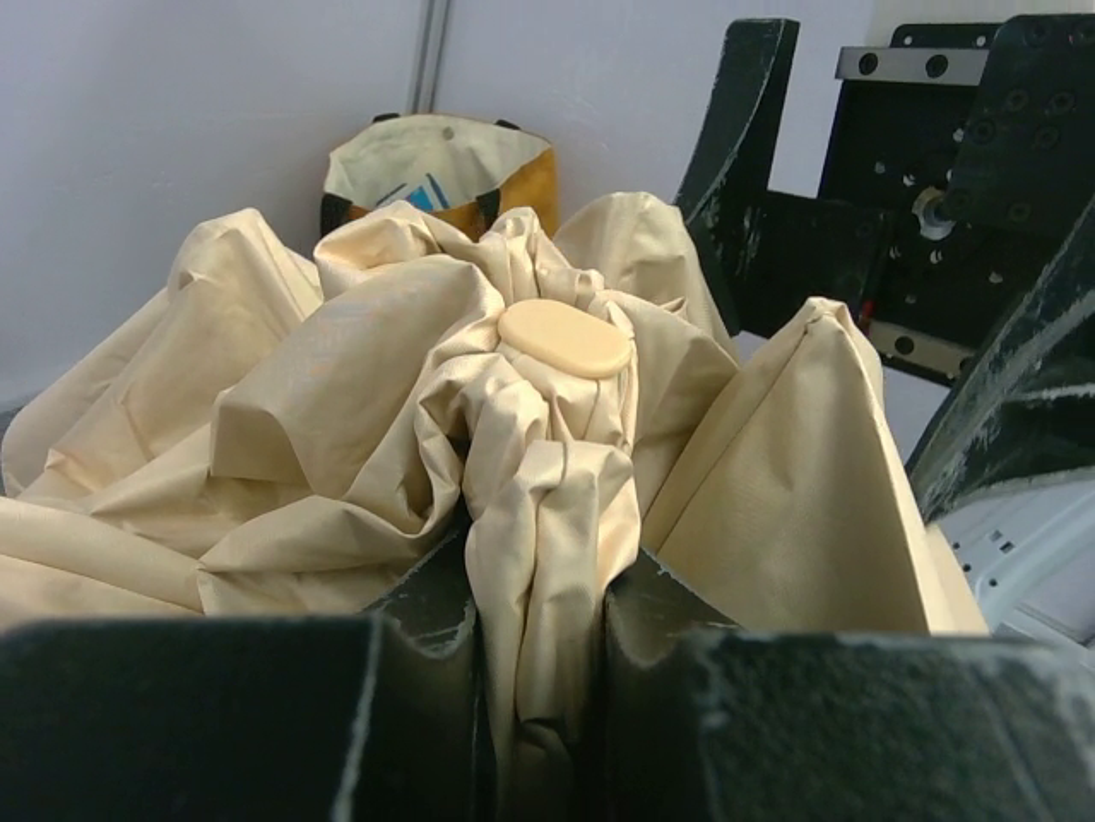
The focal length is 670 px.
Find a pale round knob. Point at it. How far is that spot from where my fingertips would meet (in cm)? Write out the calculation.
Where the fingertips would meet: pixel (548, 501), depth ≈ 14.9 cm
Pale round knob: pixel (553, 333), depth ≈ 10.4 cm
Ahead = object depth - fingertip depth = 10.4 - 14.9 = -4.5 cm
Right of the fingertips ≈ 0.1 cm
Down from the fingertips ≈ -3.2 cm
Distance = √(ahead² + right² + down²) = √((-4.5)² + 0.1² + (-3.2)²) = 5.5 cm
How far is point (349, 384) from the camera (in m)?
0.115
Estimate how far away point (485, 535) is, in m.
0.084
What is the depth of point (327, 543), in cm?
10.8
